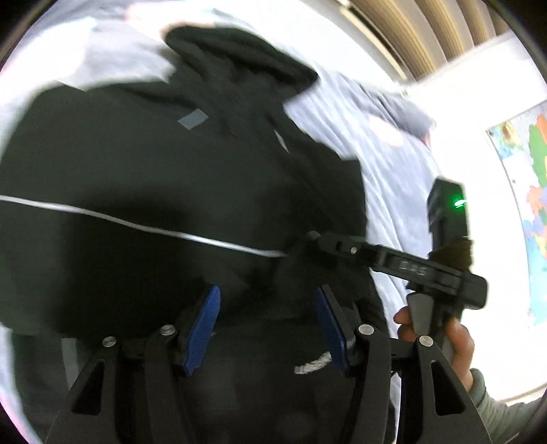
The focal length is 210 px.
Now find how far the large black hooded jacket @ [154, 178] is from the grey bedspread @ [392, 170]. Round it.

53 cm

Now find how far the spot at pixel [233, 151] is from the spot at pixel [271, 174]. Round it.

6 cm

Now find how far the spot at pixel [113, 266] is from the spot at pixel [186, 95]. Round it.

22 cm

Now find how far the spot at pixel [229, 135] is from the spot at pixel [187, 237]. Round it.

15 cm

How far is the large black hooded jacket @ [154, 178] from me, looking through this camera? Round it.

18 cm

